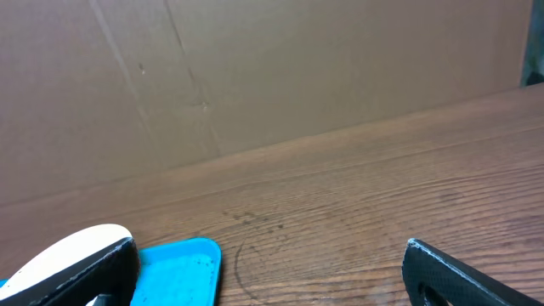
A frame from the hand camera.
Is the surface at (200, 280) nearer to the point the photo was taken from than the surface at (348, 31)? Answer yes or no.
yes
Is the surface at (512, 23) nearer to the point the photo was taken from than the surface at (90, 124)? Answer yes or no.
yes
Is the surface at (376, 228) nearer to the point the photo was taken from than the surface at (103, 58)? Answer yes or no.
yes
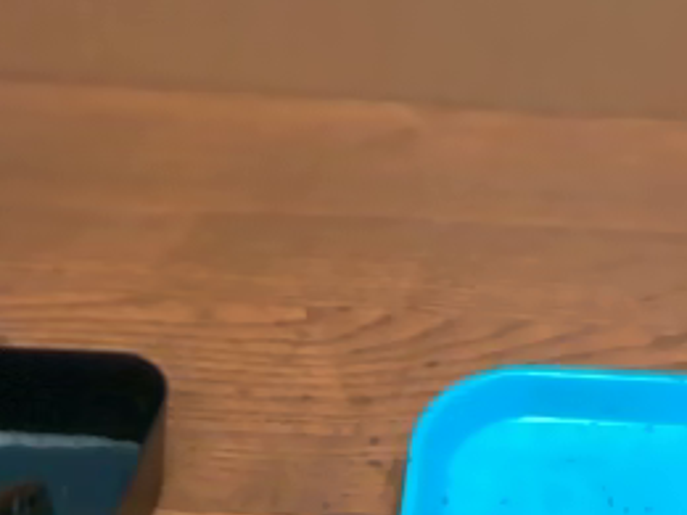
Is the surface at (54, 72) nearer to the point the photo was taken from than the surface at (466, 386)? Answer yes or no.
no
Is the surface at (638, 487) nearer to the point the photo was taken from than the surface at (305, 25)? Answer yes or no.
yes
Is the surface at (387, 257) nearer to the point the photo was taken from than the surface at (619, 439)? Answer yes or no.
no
